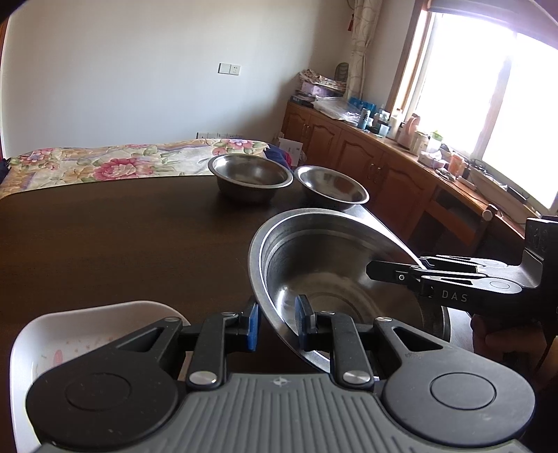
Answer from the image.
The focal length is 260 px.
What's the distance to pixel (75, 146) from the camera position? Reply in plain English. The scene depth at pixel (75, 146) is 140.3 cm.
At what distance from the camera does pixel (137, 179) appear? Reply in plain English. Pixel (137, 179) lies at roughly 36.9 cm from the camera.
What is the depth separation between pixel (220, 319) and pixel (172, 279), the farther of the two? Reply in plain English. Pixel (172, 279) is farther from the camera than pixel (220, 319) by 14.3 cm.
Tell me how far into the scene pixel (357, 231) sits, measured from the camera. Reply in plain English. From the viewpoint of this photo, pixel (357, 231) is 23.2 cm away.
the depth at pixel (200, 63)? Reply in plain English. The z-distance from the camera to pixel (200, 63) is 152.5 cm.
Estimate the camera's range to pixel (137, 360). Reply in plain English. The range from the camera to pixel (137, 360) is 6.2 cm.
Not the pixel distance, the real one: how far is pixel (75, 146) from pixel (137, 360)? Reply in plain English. Straight-line distance, pixel (75, 146) to pixel (137, 360): 217.4 cm.
